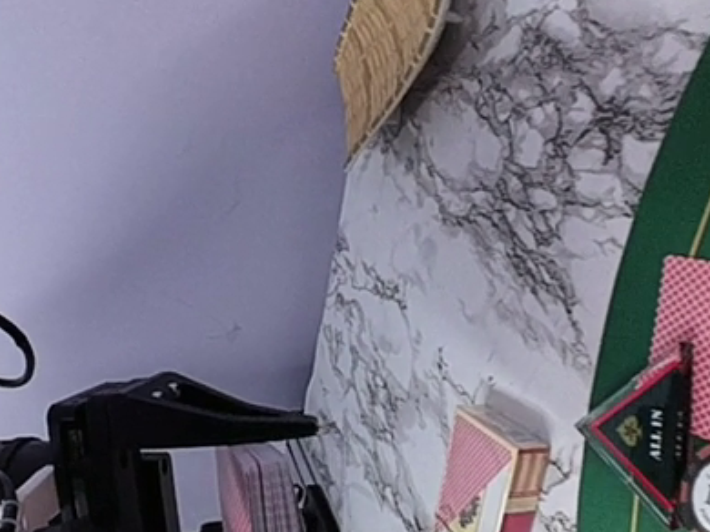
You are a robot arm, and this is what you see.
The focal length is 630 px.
How far back from the lens is point (365,115)? Round it.
51cm
How far back from the lens is point (678,285)? Round it.
22cm
How far back from the lens is point (503,199)? Round it.
35cm
How far back from the lens is point (164,75)? Round it.
56cm
How far back from the lens is point (432,28)? Round it.
37cm
How far back from the lens is point (385,173)? Round it.
52cm
Depth estimate for point (190,514), please. Round it.
71cm
